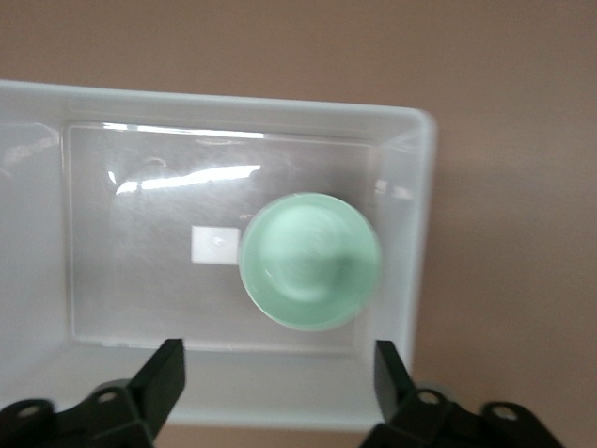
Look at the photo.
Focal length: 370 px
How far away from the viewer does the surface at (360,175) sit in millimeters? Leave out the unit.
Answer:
353
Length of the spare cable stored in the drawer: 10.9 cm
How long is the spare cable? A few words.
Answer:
10.9 cm
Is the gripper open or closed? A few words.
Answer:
It is open.
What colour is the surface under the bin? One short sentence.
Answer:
The surface is brown.
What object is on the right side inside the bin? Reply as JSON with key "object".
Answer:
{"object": "bowl"}
